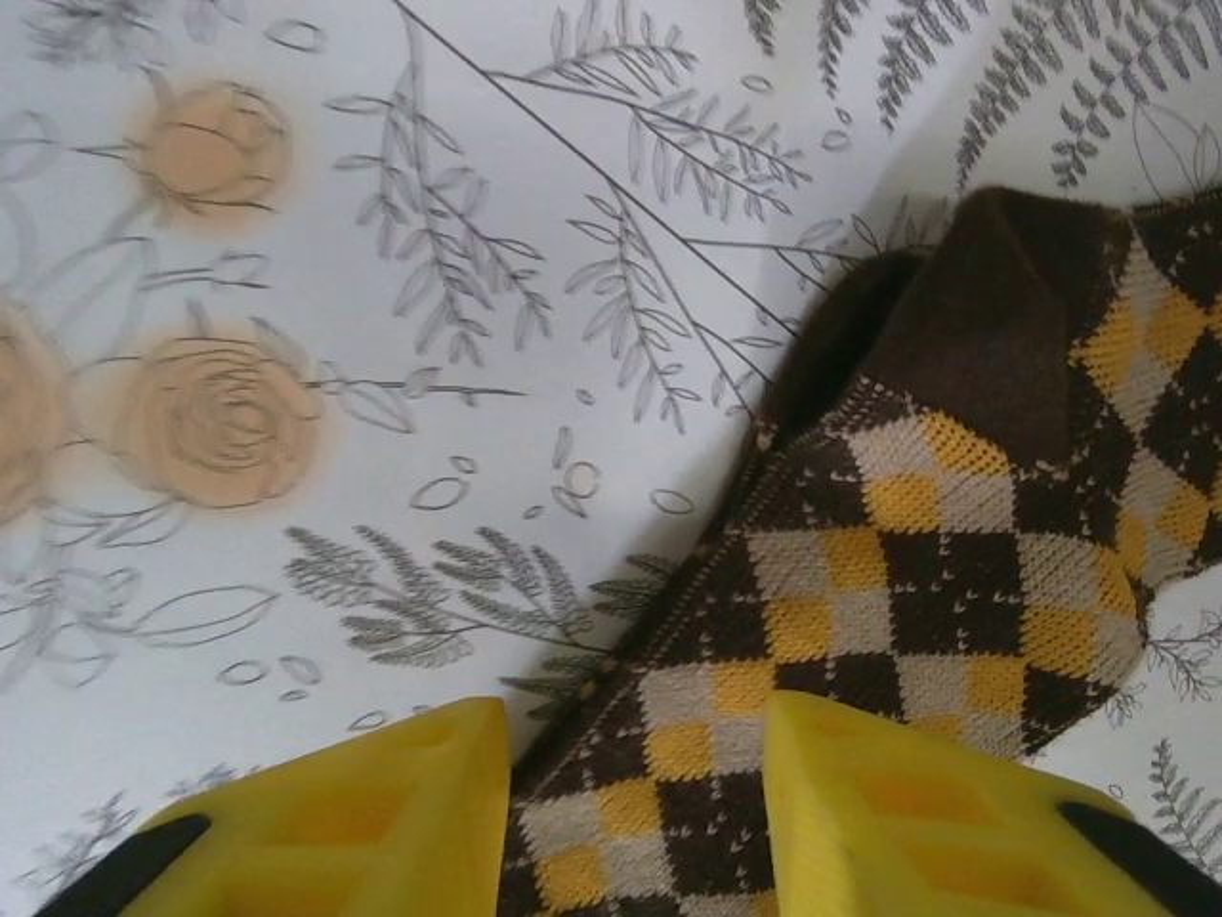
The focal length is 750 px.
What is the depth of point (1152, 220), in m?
0.132
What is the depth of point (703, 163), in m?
0.123
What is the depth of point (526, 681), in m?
0.129
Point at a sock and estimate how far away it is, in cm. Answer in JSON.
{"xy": [944, 554], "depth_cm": 13.0}
